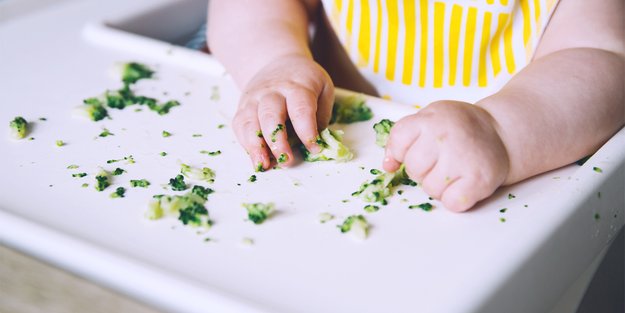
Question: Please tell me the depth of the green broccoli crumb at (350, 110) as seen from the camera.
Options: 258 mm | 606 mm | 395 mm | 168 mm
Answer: 606 mm

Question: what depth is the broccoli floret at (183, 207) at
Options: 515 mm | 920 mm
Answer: 515 mm

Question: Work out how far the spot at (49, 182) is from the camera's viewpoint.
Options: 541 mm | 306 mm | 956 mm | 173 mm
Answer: 541 mm

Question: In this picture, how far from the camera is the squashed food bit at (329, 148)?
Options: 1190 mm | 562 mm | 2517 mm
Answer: 562 mm

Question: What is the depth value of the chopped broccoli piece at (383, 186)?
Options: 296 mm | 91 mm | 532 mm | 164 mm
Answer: 532 mm

